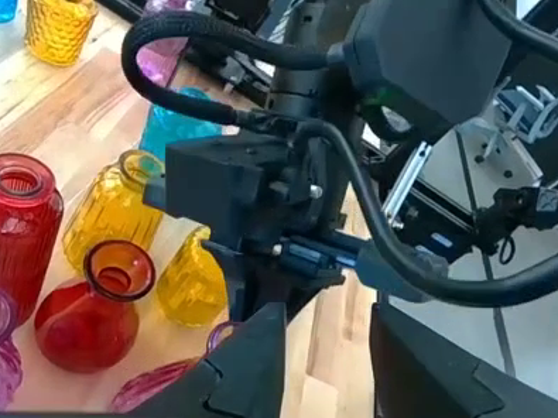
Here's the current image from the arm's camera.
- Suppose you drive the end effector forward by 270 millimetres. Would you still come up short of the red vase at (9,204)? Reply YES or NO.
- NO.
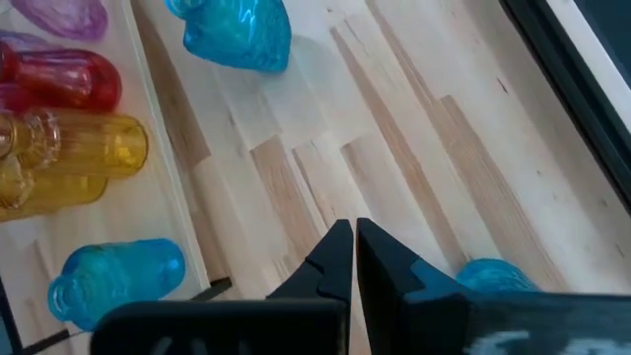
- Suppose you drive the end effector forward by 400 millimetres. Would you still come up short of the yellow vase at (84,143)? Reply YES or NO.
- NO.
